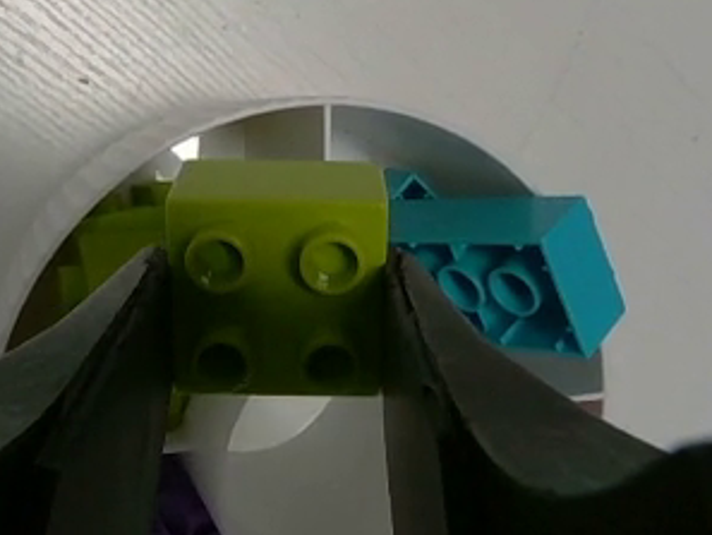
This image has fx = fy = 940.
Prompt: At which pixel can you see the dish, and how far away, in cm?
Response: <226, 123>, 20 centimetres

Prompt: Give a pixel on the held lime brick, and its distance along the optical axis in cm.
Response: <276, 277>, 14 centimetres

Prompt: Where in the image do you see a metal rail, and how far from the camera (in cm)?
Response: I can't answer that: there isn't a metal rail in the photo.

